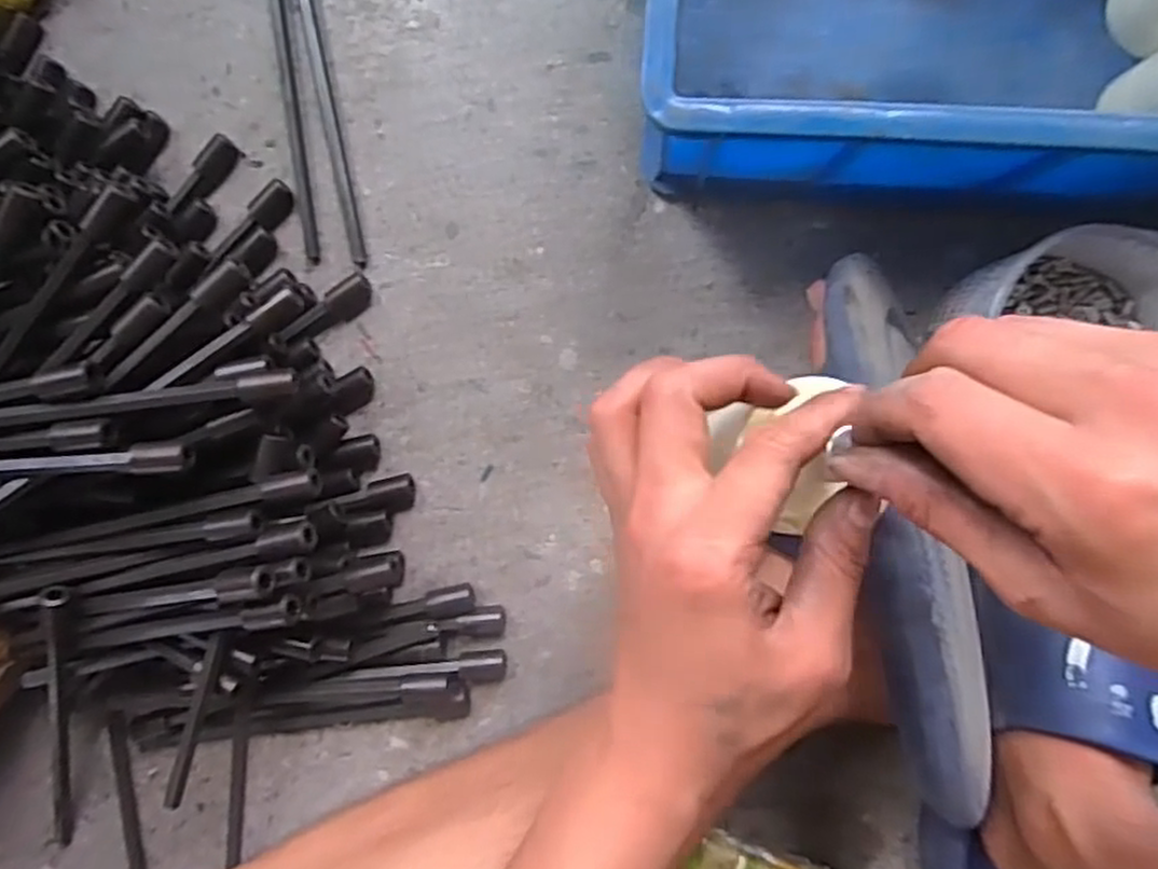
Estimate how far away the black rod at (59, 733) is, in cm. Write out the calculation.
Opposite edges: (54, 588), (59, 847)
Physical span ≈ 17.2 cm
Apparent span = √((59 − 54)² + (847 − 588)²) = 259 px
Focal length ≈ 750 px
Depth = focal length × physical span ÷ apparent span = 750 × 17.2 ÷ 259 = 49.8 cm
